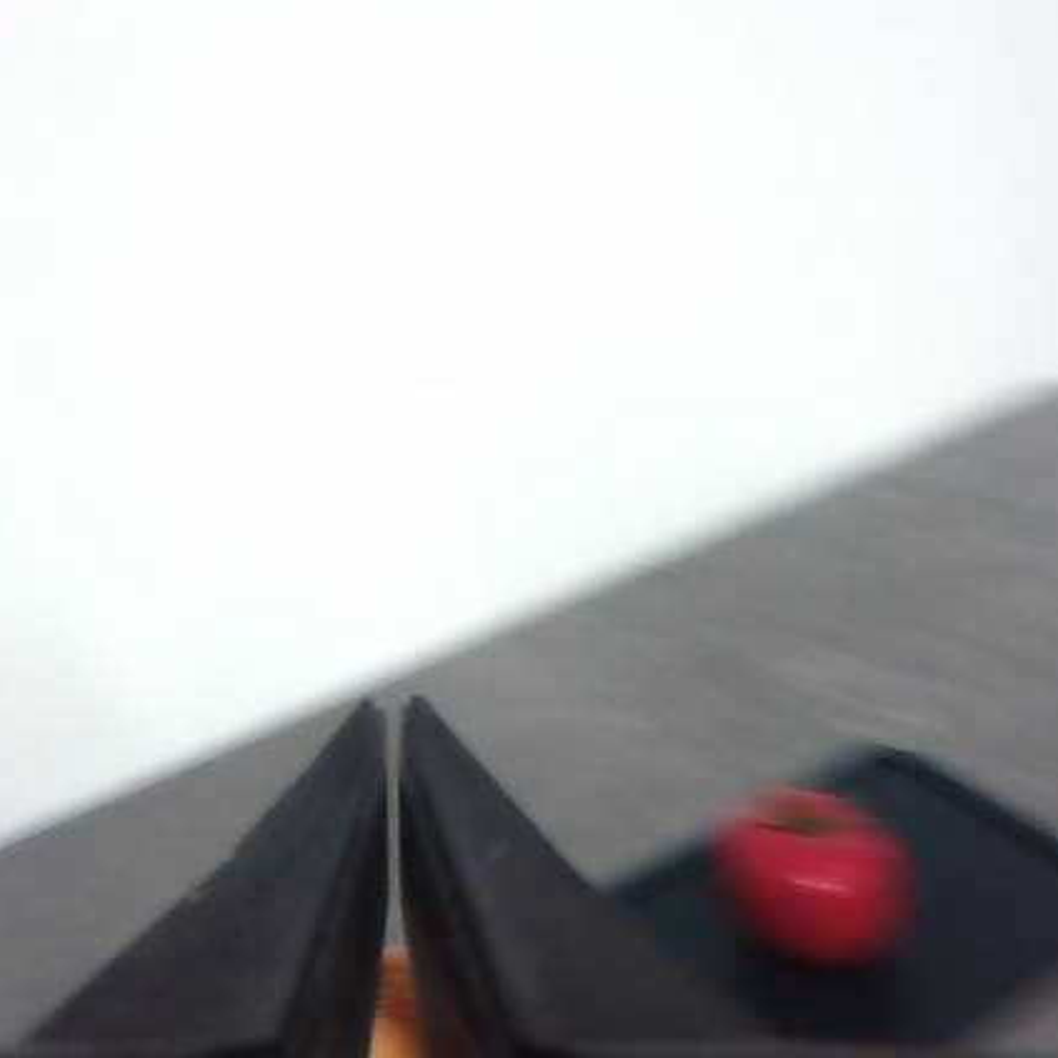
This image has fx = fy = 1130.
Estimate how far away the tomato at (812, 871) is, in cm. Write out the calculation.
Physical span ≈ 8.2 cm
Edge pixels: (812, 791), (812, 961)
Span in the image = 961 - 791 = 170 px
Depth = focal length · physical span / span in the image = 1130 · 8.2 / 170 = 54.5 cm
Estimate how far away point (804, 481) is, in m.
1.047
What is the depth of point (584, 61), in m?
0.824
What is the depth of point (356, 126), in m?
0.755
